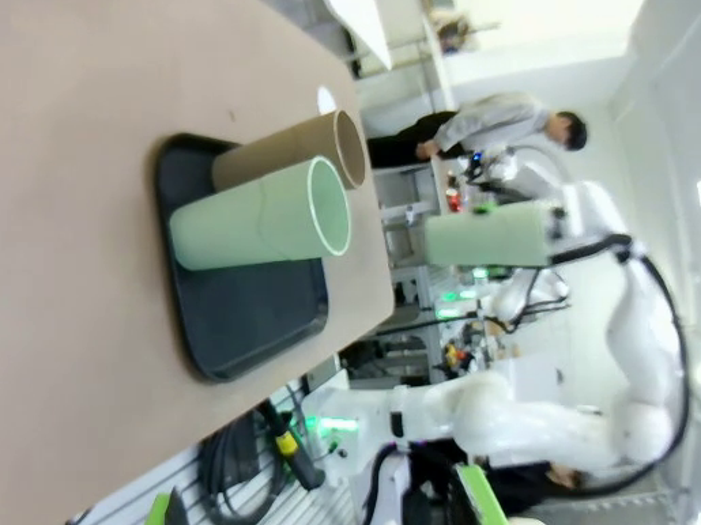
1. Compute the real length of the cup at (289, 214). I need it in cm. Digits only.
16.8
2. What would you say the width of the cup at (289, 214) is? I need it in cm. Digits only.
7.1
